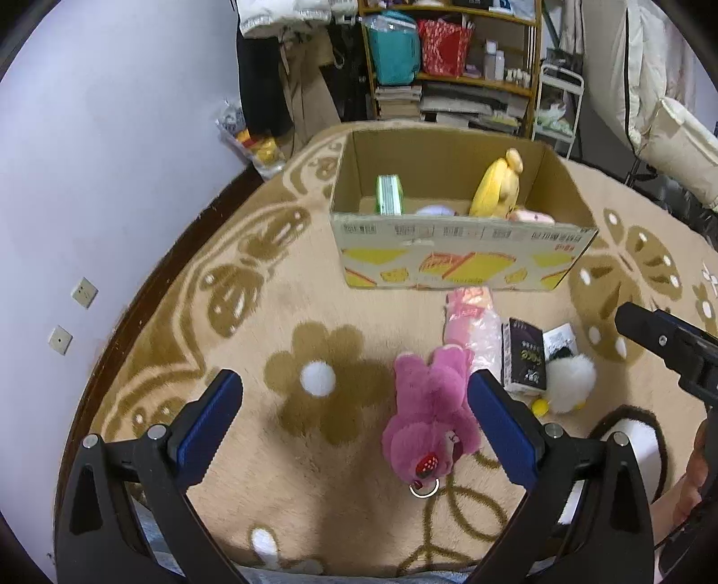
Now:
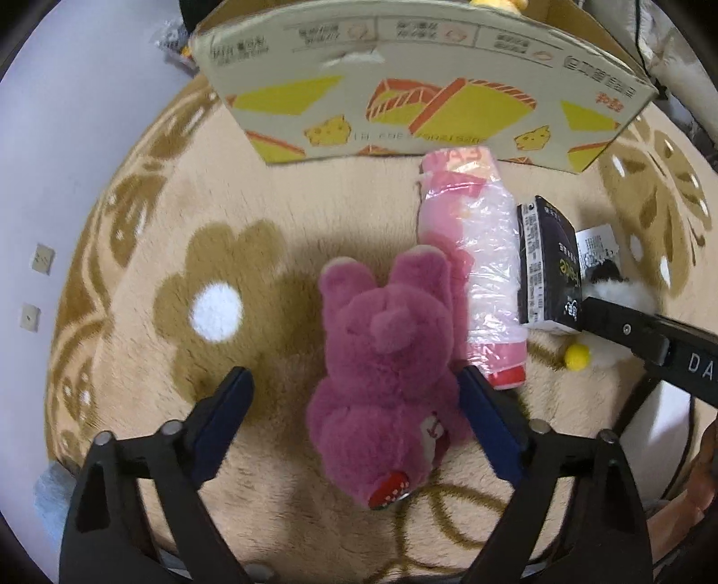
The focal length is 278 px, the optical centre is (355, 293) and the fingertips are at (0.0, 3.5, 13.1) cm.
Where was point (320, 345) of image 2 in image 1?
[387, 399]
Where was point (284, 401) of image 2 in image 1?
[363, 431]
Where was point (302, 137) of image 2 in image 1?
[378, 276]
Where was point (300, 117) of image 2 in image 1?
[380, 266]
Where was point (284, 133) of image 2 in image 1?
[368, 272]
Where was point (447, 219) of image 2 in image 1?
[461, 331]
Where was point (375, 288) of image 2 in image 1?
[425, 366]
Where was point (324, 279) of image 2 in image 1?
[396, 363]
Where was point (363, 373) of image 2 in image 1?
[417, 406]
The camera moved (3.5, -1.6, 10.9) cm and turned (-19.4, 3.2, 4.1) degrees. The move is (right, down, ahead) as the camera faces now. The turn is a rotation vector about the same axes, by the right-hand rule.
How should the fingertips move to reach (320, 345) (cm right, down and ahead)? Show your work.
Same point in image 1: (387, 399)
Lens distortion: small
Without the rotation = (387, 399) rotated by (19.4, -3.2, -4.1) degrees = (373, 298)
Disparity in x = 373 - 320 = 53 px
Pixels from centre = 373 - 355 = 18 px
Depth = (focal length × move right - pixels from centre × move ahead) / disparity = (278 × 3.5 - 18 × 10.9) / 53 = (973 - 196.2) / 53 = 776.8 / 53 = 14.7 cm
Right of the camera = (x - centre x) × depth / focal length = (320 - 355) × 14.7 / 278 = -1.9 cm
Down from the camera = (y - centre y) × depth / focal length = (345 - 293) × 14.7 / 278 = 2.7 cm
From the fingertips = (right, down, depth) - fingertips = (-1.9, 2.7, 14.7) - (0.0, 3.5, 13.1) = (-1.9, -0.8, 1.6) cm
Between the fingers? no
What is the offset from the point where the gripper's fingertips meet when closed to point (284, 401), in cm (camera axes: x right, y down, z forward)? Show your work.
Same point in image 1: (363, 431)
Lens distortion: too large to triangulate
Depth ≈ 13.1 cm
Right of the camera ≈ -3.6 cm
Down from the camera ≈ 5.5 cm
From the fingertips = (right, down, depth) - fingertips = (-3.6, 5.5, 13.1) - (0.0, 3.5, 13.1) = (-3.6, 2.0, 0.0) cm
Between the fingers? no
